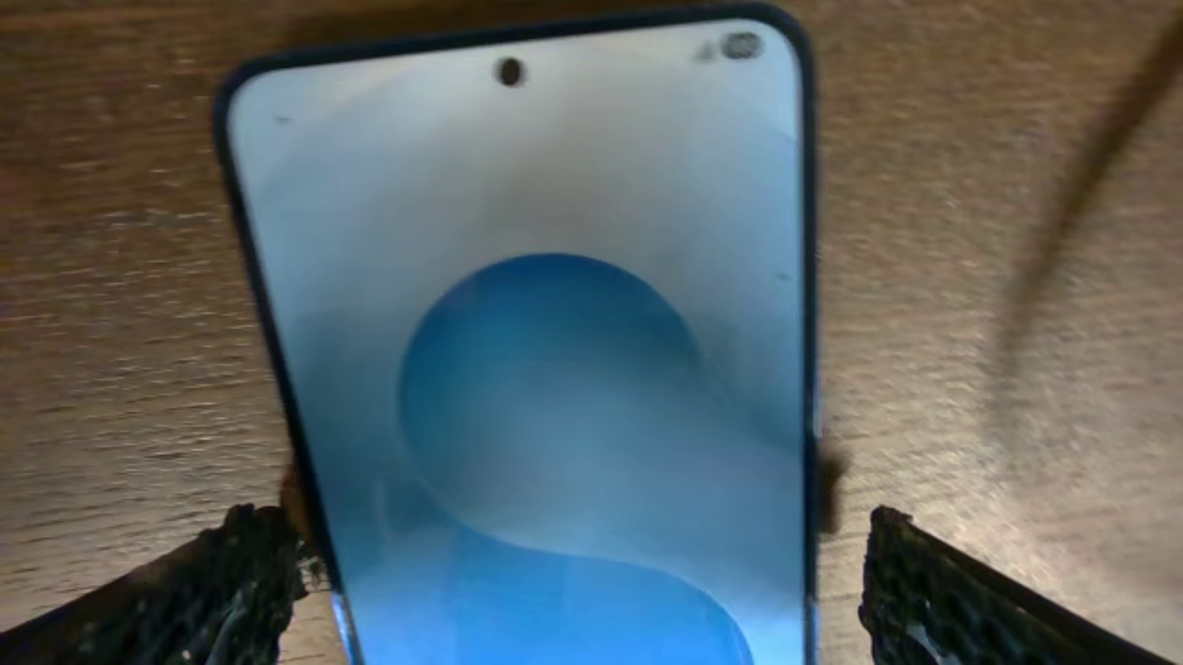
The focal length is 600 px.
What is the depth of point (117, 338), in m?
0.09
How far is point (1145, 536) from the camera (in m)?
0.11
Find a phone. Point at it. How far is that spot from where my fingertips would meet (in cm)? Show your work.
Where the fingertips would meet: at (586, 546), depth ~ 9.5 cm
Phone: at (524, 193), depth ~ 7.8 cm
Forward = object depth - fingertip depth = 7.8 - 9.5 = -1.7 cm
Right of the fingertips ~ -0.8 cm
Down from the fingertips ~ -5.2 cm
Straight-line distance = sqrt(forward**2 + right**2 + down**2) = sqrt((-1.7)**2 + (-0.8)**2 + (-5.2)**2) = 5.5 cm
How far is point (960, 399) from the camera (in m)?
0.10
